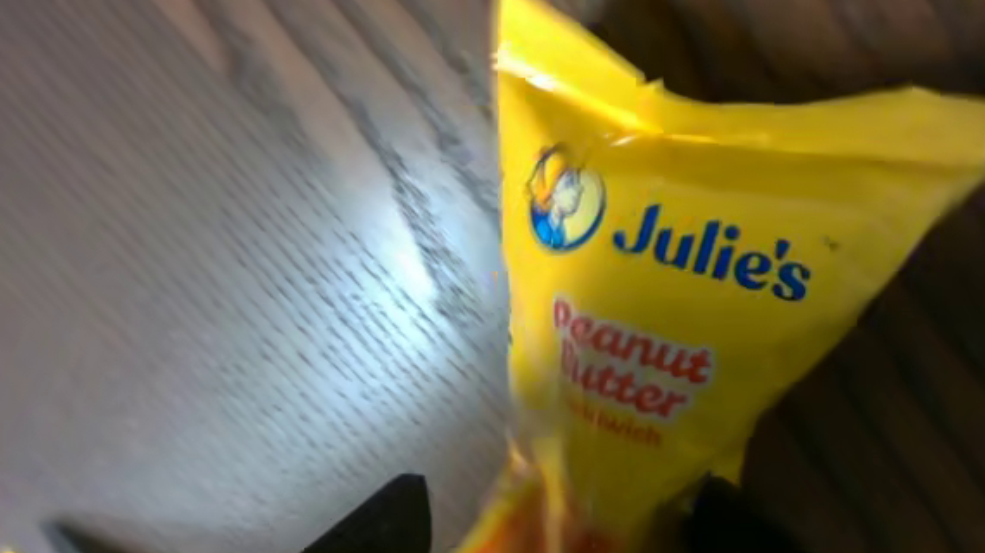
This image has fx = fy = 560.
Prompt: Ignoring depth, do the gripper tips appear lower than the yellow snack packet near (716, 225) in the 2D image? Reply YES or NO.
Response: YES

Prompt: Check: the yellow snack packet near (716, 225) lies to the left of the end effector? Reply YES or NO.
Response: NO

